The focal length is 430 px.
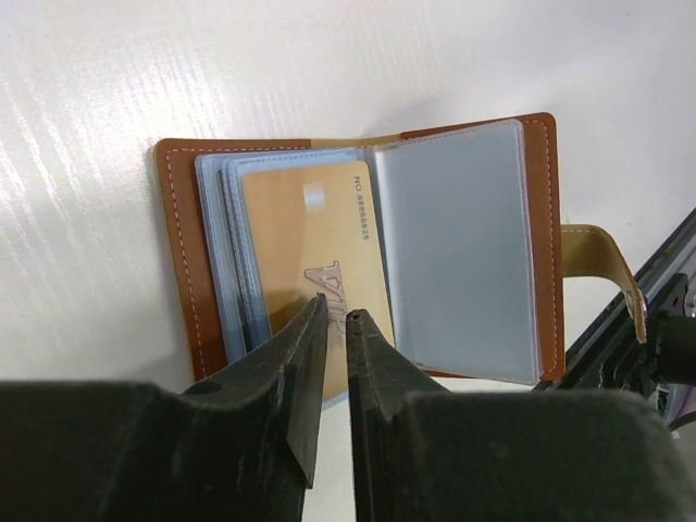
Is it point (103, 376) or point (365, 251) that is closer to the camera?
point (103, 376)

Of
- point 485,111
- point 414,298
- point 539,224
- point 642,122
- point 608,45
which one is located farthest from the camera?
point 642,122

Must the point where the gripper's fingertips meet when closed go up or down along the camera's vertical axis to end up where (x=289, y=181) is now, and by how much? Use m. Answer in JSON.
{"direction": "up", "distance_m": 0.048}

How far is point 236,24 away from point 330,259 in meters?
0.09

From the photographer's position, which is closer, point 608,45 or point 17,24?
point 17,24

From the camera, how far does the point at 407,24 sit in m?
0.20

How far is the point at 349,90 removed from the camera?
177mm

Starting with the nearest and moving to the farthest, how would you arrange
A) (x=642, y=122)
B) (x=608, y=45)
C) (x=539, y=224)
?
(x=539, y=224) → (x=608, y=45) → (x=642, y=122)

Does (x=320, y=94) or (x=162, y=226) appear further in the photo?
(x=320, y=94)

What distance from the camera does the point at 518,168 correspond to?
14.6 cm

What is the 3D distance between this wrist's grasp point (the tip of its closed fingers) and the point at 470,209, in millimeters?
64

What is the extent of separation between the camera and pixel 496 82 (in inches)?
9.43

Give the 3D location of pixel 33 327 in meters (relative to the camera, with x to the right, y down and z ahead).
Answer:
(-0.087, 0.017, 0.115)

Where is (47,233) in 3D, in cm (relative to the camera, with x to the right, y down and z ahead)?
(-8.4, -0.9, 11.6)

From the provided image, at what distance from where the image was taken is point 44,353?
117 millimetres

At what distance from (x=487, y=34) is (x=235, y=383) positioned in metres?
0.23

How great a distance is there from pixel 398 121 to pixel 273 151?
7.1cm

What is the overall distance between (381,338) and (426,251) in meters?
0.07

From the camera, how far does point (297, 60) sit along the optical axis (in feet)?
0.53

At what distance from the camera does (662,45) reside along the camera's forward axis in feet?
1.30

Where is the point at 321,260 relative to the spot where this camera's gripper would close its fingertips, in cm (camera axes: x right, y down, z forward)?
(-0.4, -2.1, 0.4)

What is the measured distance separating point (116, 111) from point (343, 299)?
9.5 centimetres

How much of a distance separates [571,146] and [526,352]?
0.20 meters

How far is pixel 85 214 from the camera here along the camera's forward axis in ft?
0.40

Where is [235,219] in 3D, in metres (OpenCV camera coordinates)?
(-0.037, -0.015, 0.135)

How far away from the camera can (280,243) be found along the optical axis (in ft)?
0.47

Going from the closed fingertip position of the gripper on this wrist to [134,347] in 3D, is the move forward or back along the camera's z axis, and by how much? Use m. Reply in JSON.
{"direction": "back", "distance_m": 0.018}
